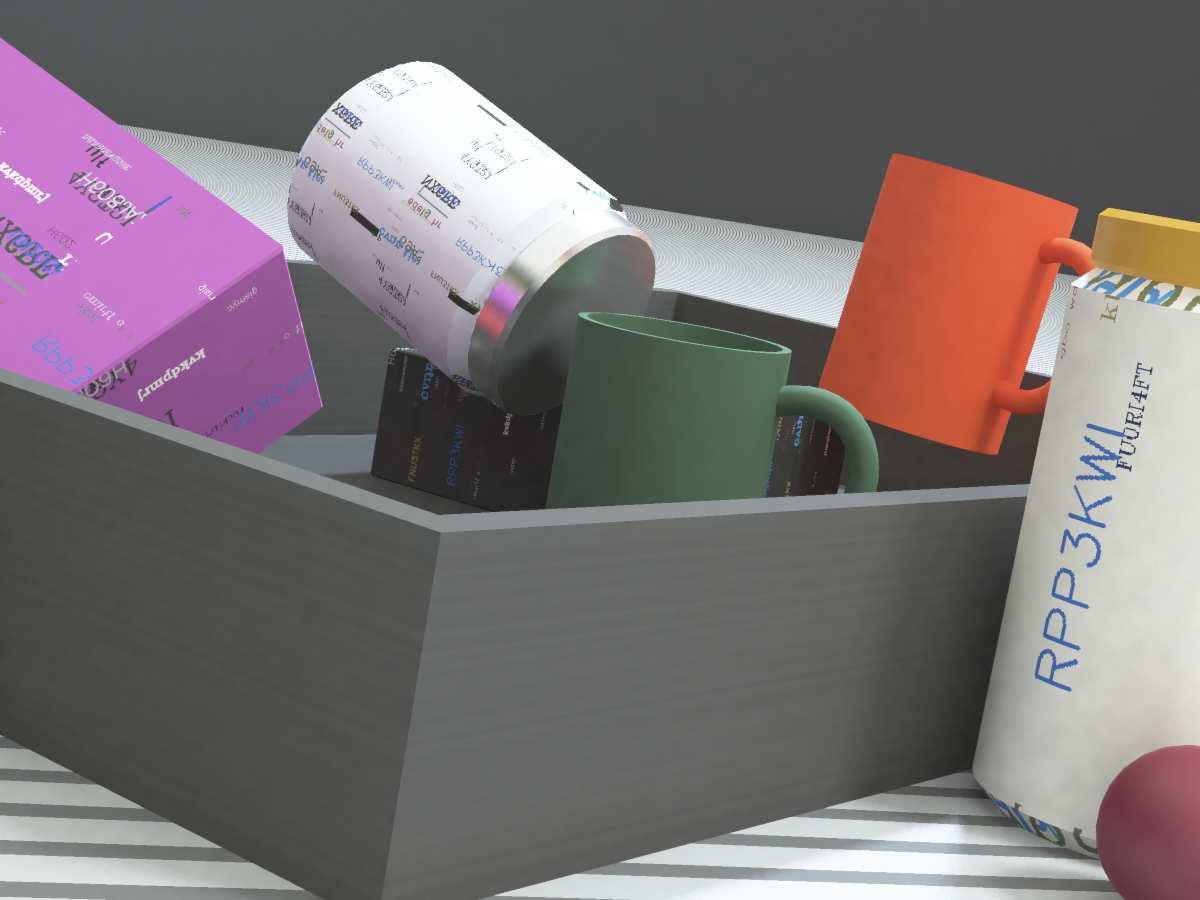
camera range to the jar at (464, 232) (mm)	728
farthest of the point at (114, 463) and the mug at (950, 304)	mug at (950, 304)
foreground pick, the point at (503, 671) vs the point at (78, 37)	point at (503, 671)
